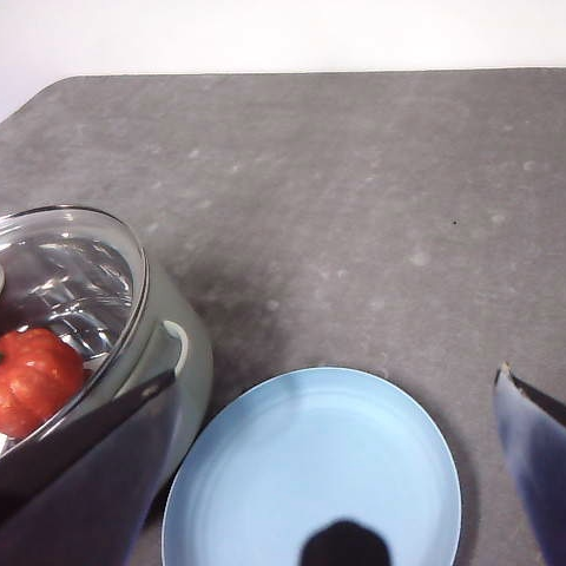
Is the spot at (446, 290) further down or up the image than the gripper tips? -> up
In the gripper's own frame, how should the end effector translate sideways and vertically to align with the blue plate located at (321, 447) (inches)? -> 0.4 left, 7.4 down
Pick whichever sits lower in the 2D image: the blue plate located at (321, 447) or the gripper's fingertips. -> the blue plate located at (321, 447)
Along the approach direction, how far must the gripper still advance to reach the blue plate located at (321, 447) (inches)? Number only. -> 8.3
